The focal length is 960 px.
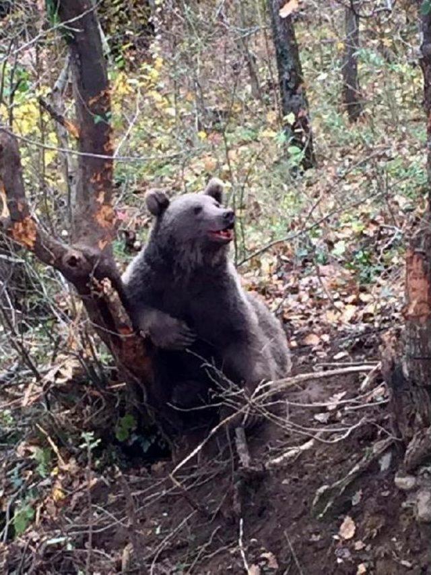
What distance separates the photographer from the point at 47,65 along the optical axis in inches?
313

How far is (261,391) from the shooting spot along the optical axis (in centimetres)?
585

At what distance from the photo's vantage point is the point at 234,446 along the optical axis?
19.0 feet

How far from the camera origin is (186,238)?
6066 mm

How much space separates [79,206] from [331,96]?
8.05 meters

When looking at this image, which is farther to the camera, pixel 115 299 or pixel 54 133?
pixel 54 133

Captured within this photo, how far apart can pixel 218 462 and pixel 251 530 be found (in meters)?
0.73

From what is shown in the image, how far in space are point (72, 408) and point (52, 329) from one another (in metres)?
0.66

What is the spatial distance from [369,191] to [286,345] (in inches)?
111

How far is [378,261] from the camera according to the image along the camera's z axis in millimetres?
7891

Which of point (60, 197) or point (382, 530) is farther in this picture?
point (60, 197)

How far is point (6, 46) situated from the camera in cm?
734

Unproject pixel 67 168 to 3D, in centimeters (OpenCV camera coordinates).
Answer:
(-114, -91, 733)

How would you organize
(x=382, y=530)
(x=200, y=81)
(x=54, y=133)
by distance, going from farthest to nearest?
(x=200, y=81)
(x=54, y=133)
(x=382, y=530)

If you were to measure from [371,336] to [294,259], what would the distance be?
2.19 metres

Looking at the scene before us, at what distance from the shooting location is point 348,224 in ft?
28.8

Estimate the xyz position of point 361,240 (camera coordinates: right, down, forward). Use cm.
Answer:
(129, -41, 842)

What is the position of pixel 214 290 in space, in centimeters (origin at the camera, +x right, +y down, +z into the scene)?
(-1, 2, 620)

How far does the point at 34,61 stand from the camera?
7863 millimetres

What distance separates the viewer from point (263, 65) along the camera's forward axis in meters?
15.1

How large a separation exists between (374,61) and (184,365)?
5.03 m

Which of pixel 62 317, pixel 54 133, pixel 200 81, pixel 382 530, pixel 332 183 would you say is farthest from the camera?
pixel 200 81

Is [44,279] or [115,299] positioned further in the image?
[44,279]
